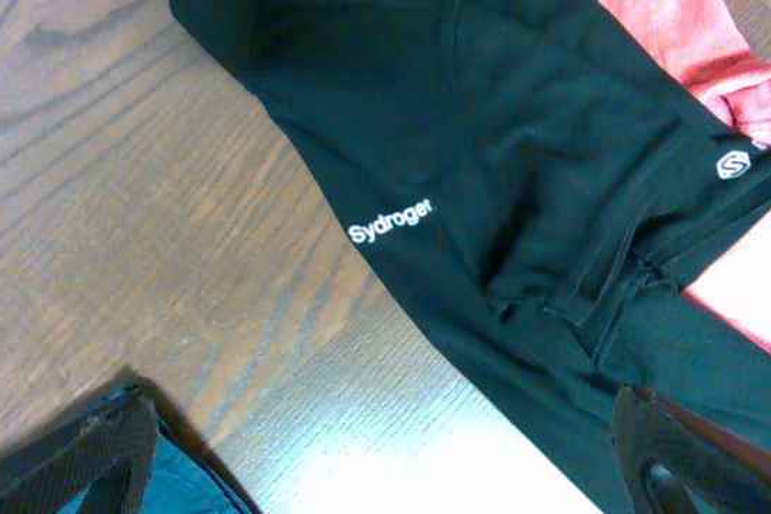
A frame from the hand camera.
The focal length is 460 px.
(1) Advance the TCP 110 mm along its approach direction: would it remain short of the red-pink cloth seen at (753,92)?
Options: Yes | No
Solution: Yes
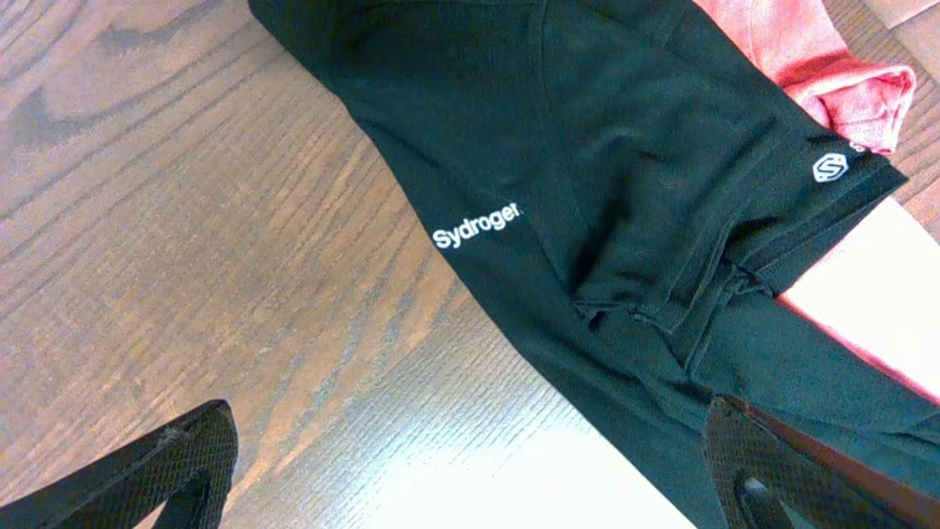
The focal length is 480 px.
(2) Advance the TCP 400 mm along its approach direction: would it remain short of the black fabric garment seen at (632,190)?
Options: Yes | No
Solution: No
